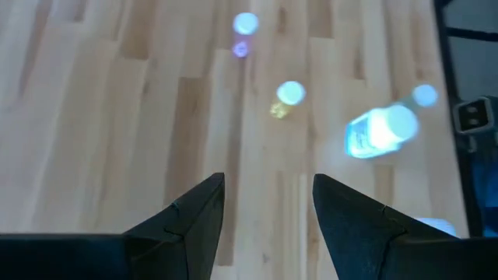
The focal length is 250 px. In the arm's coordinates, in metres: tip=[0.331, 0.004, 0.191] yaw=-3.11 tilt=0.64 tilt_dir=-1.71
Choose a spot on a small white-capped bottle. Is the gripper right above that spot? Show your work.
Small white-capped bottle: at (384, 127)
Where the gripper would land: (238, 204)
Offset right in the picture ~ 0.150 m
Offset up in the picture ~ 0.077 m
Picture right, in the arm's axes = (cos(yaw), sin(yaw)) = (cos(-3.11), sin(-3.11)) = (-1.000, -0.032)
Picture up, in the arm's axes = (-sin(yaw), cos(yaw)) = (0.032, -1.000)
Move = offset right * picture right + offset up * picture up = 0.150 * (-1.000, -0.032) + 0.077 * (0.032, -1.000) = (-0.148, -0.082) m
Target = tip + move = (0.331, 0.004) + (-0.148, -0.082) = (0.183, -0.078) m
Length of the move = sqrt((-0.148)**2 + (-0.082)**2) = 0.169 m
Lined up (within 0.02 m)? 0.169 >= 0.02, so no
